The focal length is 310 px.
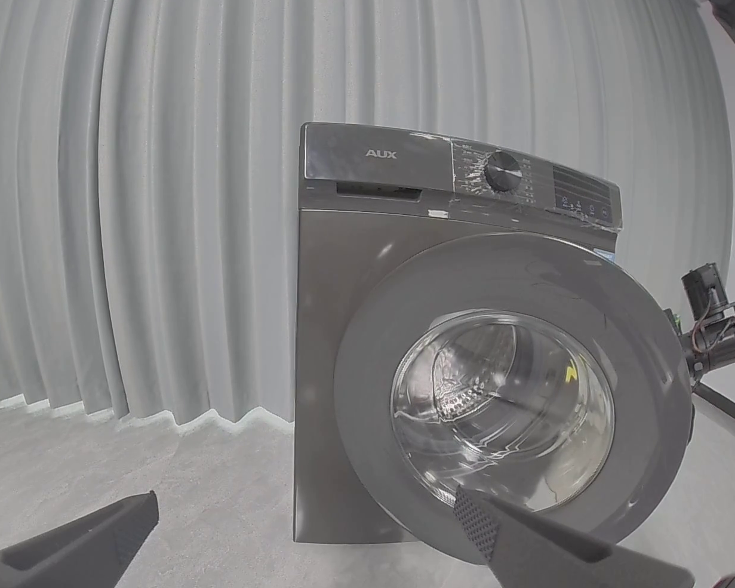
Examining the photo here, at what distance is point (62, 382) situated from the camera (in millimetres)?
797

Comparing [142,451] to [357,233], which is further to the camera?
[142,451]

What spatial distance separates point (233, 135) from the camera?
834mm

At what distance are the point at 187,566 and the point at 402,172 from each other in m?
0.857

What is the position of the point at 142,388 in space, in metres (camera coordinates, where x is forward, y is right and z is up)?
(0.878, -0.790, -0.322)

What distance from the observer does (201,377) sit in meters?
0.968

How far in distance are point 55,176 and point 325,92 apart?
0.902 m

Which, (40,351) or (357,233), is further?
(40,351)

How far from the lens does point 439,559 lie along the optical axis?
1.875 ft

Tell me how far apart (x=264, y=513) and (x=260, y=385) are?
47.5 centimetres

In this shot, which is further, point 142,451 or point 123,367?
point 123,367

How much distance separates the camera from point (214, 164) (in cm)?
82.0

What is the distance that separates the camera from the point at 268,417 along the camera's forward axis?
103.7 cm

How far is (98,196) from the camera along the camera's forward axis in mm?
719

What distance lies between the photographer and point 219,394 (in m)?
0.969

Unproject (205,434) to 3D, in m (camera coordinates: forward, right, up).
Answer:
(0.894, -0.544, -0.481)

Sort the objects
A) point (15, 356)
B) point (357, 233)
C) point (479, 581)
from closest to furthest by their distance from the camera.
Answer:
point (357, 233), point (479, 581), point (15, 356)

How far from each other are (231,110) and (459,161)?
73.2cm

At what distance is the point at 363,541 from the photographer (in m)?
0.577

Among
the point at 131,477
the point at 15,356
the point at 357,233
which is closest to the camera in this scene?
the point at 357,233

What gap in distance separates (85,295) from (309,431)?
3.040 ft

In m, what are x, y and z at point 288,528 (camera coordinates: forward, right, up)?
(0.600, -0.168, -0.564)

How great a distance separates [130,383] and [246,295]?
1.758 ft
